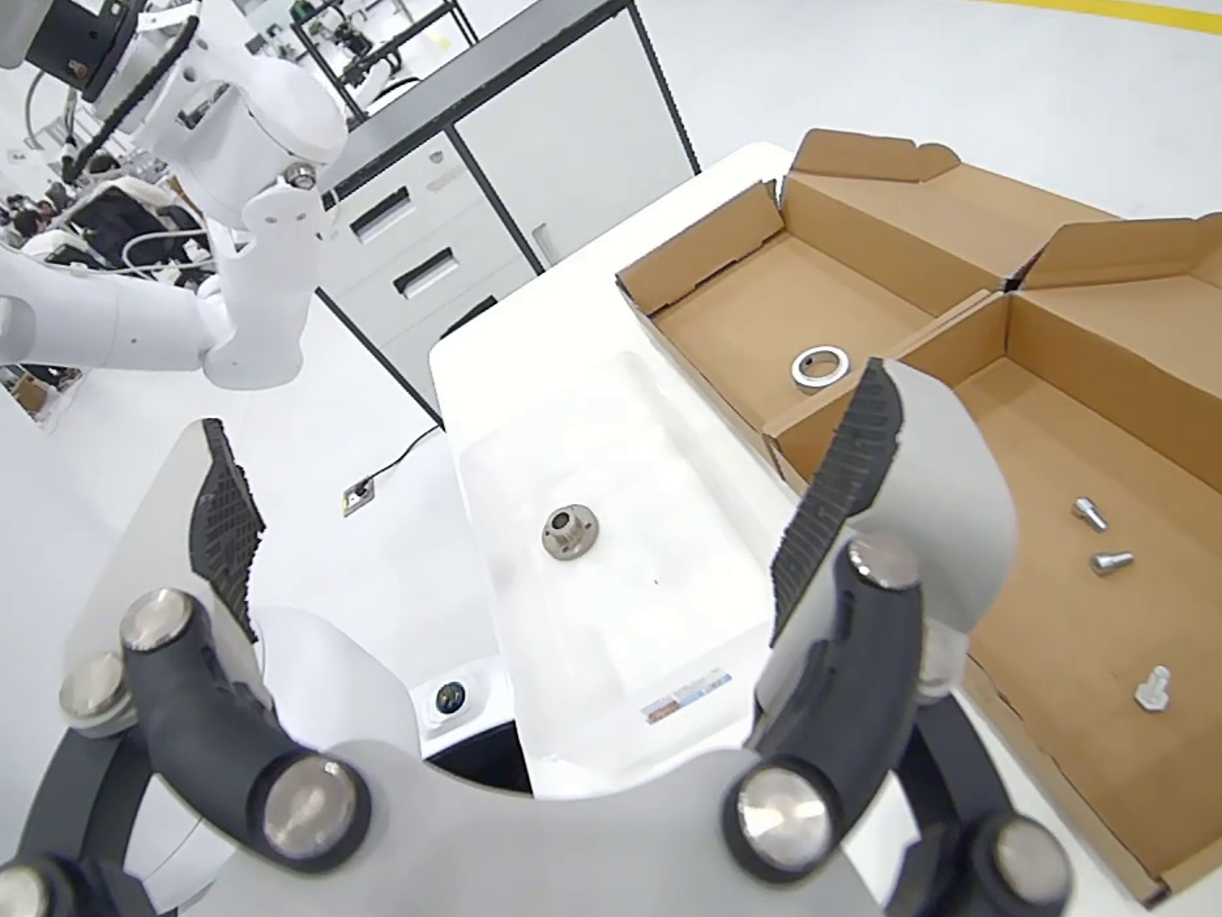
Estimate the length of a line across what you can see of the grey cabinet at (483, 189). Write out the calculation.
Actual size: about 68.9 cm
Edges: (342, 320), (649, 37)
Size in pixels = sqrt((649 - 342)^2 + (320 - 37)^2) = 418 px
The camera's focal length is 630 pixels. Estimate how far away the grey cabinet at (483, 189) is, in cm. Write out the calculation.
Distance = focal length * actual size / size in pixels = 630 * 68.9 / 418 = 103.8 cm
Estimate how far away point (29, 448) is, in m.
0.388
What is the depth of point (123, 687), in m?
0.073
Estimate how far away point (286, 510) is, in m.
2.352
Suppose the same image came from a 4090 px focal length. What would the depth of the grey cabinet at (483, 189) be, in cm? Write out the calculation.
Distance = focal length * actual size / size in pixels = 4090 * 68.9 / 418 = 674.2 cm
